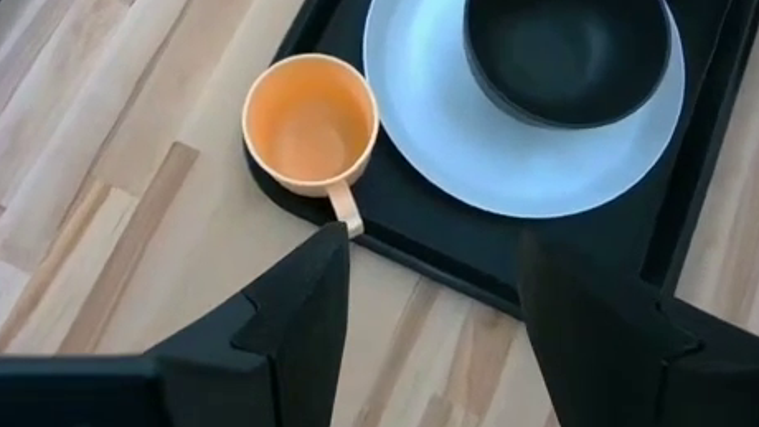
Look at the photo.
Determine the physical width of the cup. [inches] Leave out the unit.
3.5
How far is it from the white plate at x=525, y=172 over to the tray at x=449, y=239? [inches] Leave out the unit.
3.3
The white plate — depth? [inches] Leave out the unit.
17.0
